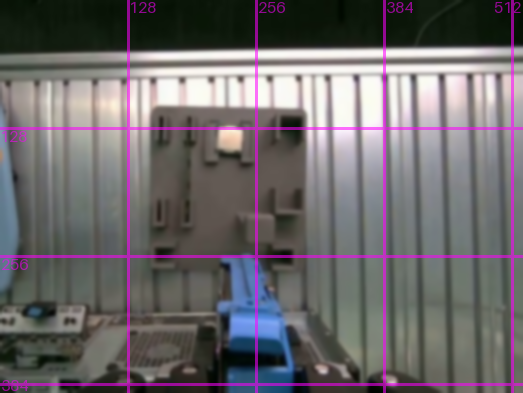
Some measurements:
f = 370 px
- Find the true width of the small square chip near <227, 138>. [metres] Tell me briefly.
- roughly 0.034 meters
